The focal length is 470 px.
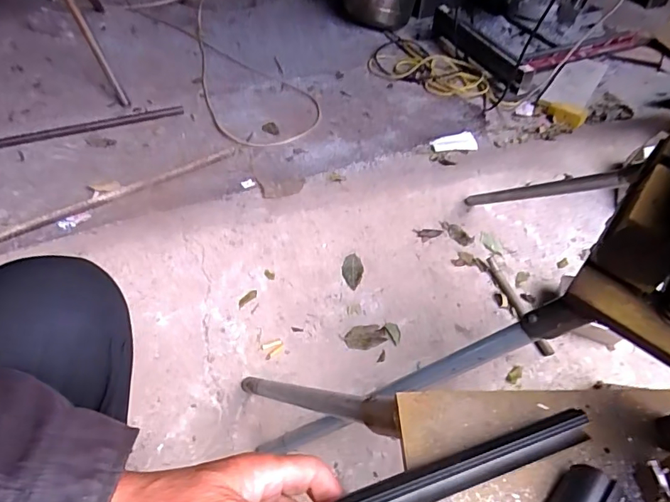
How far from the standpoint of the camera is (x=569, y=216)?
1069mm

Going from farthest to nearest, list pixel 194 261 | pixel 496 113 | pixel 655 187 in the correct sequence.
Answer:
1. pixel 496 113
2. pixel 194 261
3. pixel 655 187

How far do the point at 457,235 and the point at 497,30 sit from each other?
122.0 cm

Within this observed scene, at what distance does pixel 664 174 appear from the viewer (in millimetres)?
435

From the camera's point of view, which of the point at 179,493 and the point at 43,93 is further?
the point at 43,93

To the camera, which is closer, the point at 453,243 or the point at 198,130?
the point at 453,243

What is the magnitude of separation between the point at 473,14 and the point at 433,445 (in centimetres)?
196.1

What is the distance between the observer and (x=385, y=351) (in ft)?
2.711

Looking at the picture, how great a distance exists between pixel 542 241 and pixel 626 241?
25.36 inches

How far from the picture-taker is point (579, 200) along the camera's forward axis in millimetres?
1076

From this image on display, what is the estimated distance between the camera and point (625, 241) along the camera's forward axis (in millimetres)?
410

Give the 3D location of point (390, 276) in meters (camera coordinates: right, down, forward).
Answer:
(0.110, 0.050, 0.931)

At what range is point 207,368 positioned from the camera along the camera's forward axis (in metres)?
0.776

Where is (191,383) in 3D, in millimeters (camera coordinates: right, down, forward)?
(-231, 213, 756)

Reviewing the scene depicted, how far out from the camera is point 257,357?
0.795 m

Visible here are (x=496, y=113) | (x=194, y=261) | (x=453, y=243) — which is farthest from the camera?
(x=496, y=113)

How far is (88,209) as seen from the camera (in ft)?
3.291

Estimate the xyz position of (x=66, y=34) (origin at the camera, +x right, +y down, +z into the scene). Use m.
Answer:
(-0.812, -0.654, 1.423)

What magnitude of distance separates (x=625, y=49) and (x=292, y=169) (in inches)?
56.39

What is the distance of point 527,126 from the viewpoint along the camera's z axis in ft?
4.567

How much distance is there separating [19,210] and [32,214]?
42 mm

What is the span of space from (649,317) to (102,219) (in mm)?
964

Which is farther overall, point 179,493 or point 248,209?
point 248,209
